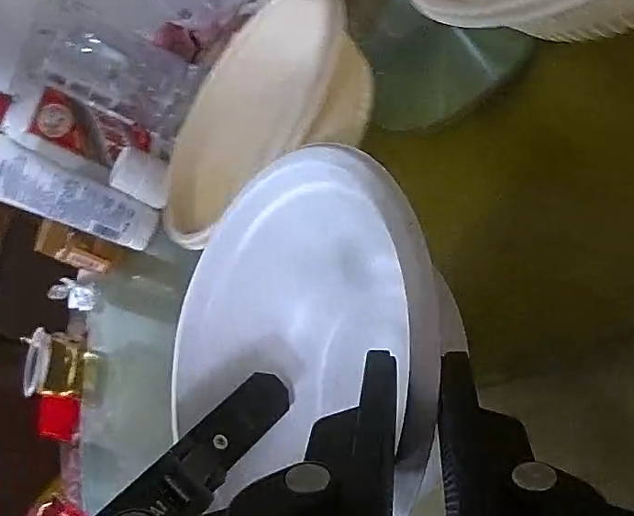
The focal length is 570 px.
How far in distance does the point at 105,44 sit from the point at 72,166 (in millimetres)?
106

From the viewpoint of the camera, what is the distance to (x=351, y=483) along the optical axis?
8.3 cm

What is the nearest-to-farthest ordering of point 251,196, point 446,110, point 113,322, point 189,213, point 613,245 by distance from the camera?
point 613,245 → point 251,196 → point 446,110 → point 189,213 → point 113,322

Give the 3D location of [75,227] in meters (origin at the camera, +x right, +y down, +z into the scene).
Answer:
(-0.206, -0.024, 0.450)

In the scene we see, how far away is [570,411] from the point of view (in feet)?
0.539

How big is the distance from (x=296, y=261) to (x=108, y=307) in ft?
1.481

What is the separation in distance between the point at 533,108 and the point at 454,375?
0.127 m

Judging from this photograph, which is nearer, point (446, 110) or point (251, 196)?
point (251, 196)

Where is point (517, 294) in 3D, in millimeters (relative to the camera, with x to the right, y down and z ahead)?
(65, 12, 175)

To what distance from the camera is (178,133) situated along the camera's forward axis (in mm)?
457

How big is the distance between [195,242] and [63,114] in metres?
0.302

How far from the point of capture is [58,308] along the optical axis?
1.441 meters

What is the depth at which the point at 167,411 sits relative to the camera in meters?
0.397

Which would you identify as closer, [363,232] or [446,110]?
[363,232]

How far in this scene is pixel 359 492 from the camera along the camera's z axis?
8.0cm

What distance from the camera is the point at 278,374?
19.1 cm

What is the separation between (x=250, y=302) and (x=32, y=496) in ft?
3.961

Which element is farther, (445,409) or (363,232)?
(363,232)

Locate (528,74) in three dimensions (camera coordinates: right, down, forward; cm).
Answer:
(8.0, -7.1, 19.8)

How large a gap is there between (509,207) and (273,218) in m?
0.081

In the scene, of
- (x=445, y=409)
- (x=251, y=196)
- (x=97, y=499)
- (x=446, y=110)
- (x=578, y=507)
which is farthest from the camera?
(x=97, y=499)

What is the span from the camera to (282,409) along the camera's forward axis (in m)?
0.188

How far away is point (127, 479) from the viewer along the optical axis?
1.385 ft
